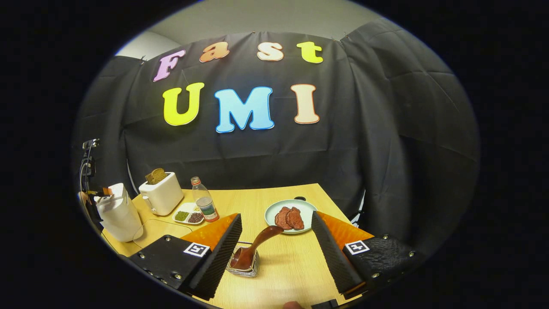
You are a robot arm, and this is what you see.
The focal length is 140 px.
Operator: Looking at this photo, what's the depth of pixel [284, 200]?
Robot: 24.0 inches
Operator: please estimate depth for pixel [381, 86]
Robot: 22.5 inches
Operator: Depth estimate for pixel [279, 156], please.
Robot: 33.3 inches
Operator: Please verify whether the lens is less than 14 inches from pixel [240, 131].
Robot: nope
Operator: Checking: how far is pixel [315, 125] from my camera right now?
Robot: 32.3 inches
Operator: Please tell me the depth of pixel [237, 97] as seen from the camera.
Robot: 29.9 inches
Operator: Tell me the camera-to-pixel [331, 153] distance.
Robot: 33.5 inches
